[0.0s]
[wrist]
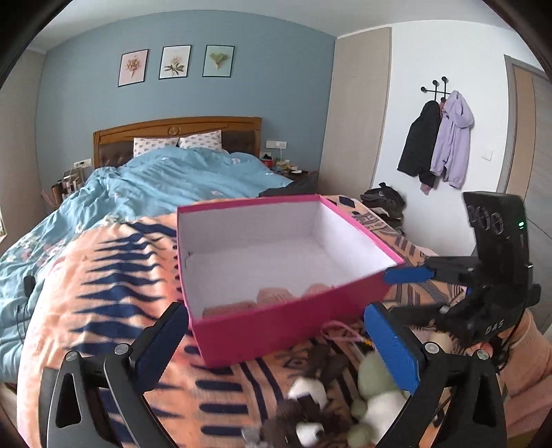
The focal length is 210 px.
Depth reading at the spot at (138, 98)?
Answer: 1.354 metres from the camera.
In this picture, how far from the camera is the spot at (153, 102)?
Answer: It's 1.450 metres away.
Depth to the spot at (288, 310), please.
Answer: Looks like 0.193 metres.
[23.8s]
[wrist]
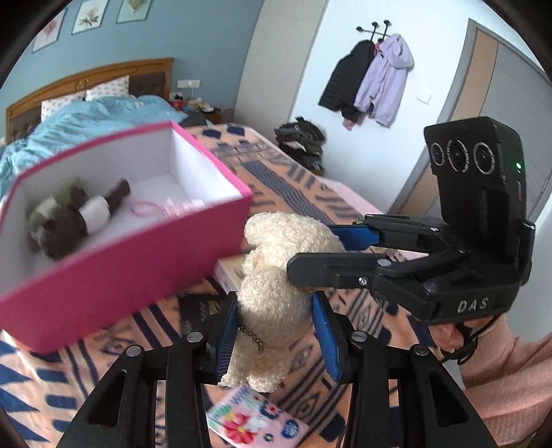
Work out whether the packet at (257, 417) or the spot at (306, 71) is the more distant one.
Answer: The spot at (306, 71) is the more distant one.
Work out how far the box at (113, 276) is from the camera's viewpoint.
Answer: That's 0.133 metres.
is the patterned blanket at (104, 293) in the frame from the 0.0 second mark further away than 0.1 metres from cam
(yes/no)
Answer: Yes
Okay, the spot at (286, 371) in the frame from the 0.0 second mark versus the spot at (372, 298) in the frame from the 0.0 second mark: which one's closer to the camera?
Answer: The spot at (286, 371) in the frame from the 0.0 second mark is closer to the camera.
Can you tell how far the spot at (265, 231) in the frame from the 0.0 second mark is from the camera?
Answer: 0.429 metres or so.
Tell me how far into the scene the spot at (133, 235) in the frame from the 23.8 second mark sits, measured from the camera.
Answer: It's about 0.127 metres away.
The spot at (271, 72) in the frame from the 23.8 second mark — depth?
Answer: Approximately 1.575 metres.
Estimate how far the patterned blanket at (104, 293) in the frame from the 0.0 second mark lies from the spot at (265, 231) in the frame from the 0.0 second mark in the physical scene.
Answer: The distance is about 0.334 metres.
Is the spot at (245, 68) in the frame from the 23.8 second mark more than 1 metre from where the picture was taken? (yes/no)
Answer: Yes
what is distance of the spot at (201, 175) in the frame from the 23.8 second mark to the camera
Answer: Roughly 0.261 metres from the viewpoint.
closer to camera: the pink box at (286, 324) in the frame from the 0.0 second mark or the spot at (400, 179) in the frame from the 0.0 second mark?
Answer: The pink box at (286, 324) in the frame from the 0.0 second mark is in front.
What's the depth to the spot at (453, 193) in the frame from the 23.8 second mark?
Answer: It's 0.106 metres away.
